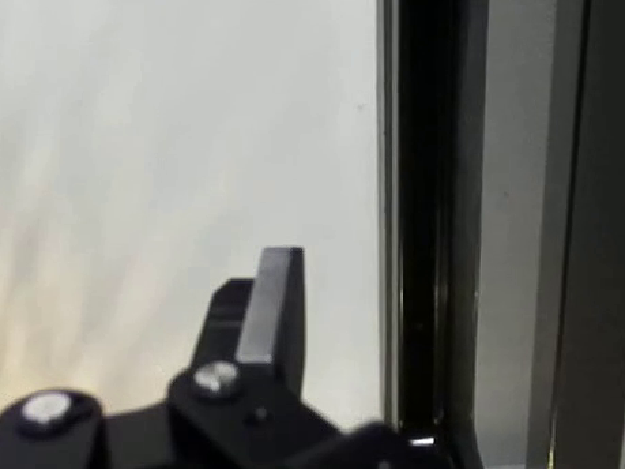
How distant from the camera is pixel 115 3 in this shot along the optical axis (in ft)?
1.242

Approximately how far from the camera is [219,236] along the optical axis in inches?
16.85

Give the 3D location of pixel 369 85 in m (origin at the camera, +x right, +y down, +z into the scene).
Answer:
(0.026, -0.066, 0.405)

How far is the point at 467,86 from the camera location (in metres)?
0.331

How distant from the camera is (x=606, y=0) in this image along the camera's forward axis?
0.155 meters

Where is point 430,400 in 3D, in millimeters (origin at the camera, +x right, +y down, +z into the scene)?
(53, 73, 415)

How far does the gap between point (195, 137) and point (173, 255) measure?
58 millimetres

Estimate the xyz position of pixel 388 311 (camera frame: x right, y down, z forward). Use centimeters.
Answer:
(3.5, 3.4, 42.5)

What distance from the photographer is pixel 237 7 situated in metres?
0.385

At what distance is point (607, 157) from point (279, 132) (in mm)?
258

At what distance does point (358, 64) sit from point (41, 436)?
0.314 metres

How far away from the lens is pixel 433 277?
1.277ft

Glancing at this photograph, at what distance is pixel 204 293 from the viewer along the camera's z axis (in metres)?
0.439

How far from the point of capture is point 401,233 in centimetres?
38.4

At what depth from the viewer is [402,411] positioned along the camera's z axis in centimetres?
42.0

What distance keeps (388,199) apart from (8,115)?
0.162 metres

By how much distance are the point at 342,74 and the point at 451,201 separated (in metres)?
0.079
